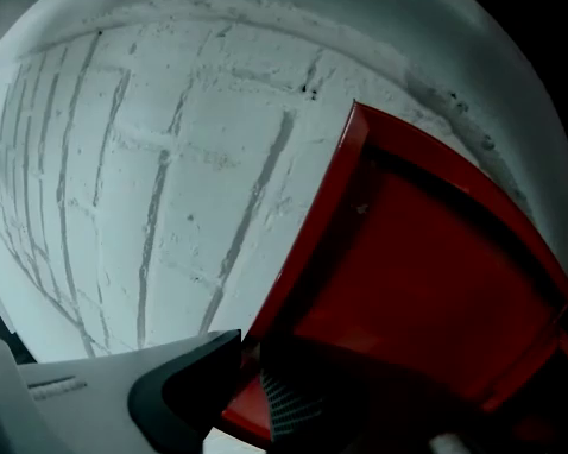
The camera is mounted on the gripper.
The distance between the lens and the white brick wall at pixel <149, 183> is 9.5 cm.
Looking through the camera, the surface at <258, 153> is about 8.9 cm away.
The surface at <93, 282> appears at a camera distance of 12.2 cm.
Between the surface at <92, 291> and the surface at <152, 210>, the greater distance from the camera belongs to the surface at <92, 291>.
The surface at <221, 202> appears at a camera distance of 9.7 cm.
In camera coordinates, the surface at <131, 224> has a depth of 10.2 cm.
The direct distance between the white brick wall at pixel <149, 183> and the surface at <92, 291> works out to 16.6 cm.
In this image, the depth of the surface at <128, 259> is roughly 11.1 cm.
